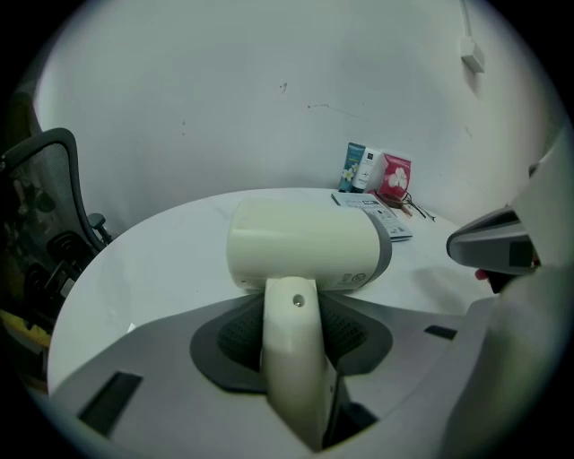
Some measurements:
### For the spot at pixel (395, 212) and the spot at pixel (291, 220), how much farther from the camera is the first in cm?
17.9 cm

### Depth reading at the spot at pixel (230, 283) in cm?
11.4 cm

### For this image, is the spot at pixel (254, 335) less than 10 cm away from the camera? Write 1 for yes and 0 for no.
1

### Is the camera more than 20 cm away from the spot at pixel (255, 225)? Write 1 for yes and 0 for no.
0

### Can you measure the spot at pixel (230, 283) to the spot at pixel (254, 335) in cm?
5.8 cm

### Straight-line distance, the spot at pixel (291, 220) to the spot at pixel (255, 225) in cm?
2.3 cm

